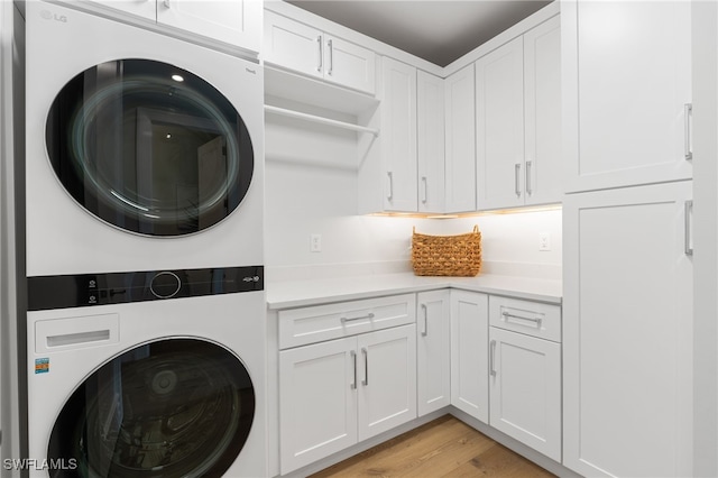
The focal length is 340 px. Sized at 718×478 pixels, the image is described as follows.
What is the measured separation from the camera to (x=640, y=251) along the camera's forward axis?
1.30 metres

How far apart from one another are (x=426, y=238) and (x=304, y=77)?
4.42ft

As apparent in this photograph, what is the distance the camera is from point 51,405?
97 centimetres

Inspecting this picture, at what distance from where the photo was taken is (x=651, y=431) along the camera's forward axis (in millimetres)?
1277

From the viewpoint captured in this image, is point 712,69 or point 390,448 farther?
point 390,448

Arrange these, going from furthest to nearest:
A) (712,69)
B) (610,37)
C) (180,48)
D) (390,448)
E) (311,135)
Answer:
(311,135), (390,448), (610,37), (180,48), (712,69)

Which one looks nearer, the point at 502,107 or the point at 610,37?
the point at 610,37

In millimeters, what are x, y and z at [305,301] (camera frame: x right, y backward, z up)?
(-243, -1530, -284)

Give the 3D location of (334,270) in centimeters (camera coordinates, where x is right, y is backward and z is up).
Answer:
(-17, -234, -22)

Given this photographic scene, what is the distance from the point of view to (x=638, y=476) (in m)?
1.32

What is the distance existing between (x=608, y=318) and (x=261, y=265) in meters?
1.43

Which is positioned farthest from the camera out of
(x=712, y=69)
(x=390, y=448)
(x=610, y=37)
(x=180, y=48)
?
(x=390, y=448)

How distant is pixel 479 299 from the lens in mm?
1919

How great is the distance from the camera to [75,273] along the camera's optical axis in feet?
3.28

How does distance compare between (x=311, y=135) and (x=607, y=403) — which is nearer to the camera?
(x=607, y=403)

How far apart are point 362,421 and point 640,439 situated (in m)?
1.17

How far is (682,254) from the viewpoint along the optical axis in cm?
119

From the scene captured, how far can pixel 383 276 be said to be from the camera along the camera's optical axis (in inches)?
96.4

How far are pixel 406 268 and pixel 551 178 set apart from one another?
123 cm

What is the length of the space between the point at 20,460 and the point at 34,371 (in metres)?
0.33

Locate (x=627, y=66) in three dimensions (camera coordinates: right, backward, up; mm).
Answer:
(1070, -1335, 686)

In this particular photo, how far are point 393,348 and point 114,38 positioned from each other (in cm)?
176

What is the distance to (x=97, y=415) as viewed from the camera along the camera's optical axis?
1.02 meters
